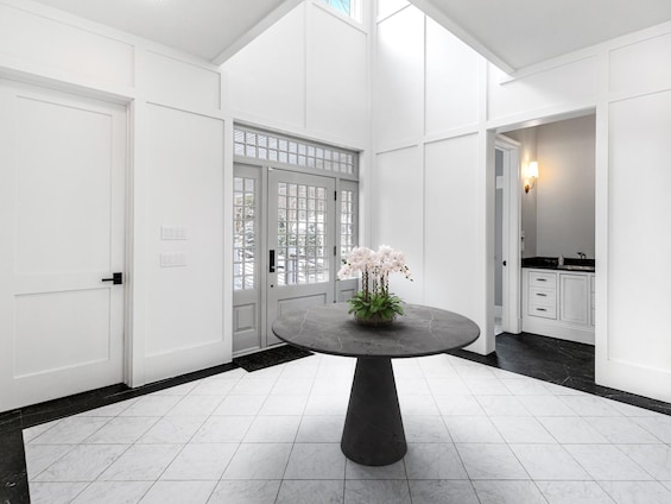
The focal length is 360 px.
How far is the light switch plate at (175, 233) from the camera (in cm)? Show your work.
Edge pixels: (160, 233), (186, 233)
True size ≈ 23.3 cm
Apparent size = 186 − 160 = 26 px
Depth = focal length × true size / apparent size = 360 × 23.3 / 26 = 322.6 cm
